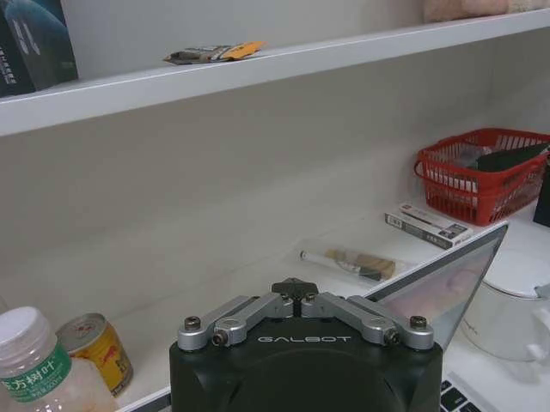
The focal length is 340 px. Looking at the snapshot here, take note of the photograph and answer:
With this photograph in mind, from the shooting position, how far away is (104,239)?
47.8cm

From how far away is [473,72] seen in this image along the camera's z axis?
27.55 inches

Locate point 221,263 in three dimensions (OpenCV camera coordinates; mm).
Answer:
(-93, 88, 579)

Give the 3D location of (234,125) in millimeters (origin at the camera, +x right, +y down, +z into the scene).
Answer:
(-62, -129, 504)

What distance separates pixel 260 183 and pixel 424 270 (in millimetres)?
370

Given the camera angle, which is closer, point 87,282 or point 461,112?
point 87,282

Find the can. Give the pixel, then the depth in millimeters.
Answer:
[97, 350], 374 millimeters

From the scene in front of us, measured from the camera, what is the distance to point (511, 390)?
0.348 metres

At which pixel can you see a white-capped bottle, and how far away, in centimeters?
[34, 364], 23.8 centimeters

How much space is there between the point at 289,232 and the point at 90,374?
1.306ft

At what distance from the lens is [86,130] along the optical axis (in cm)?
42.1

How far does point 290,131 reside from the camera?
1.807 ft

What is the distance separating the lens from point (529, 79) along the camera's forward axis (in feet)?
2.173

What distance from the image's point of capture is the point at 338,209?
2.169 feet

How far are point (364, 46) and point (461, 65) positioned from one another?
516mm

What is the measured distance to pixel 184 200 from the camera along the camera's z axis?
51.1cm

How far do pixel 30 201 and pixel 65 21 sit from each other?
0.218 m

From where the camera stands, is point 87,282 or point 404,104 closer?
point 87,282

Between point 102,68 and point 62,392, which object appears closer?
point 62,392
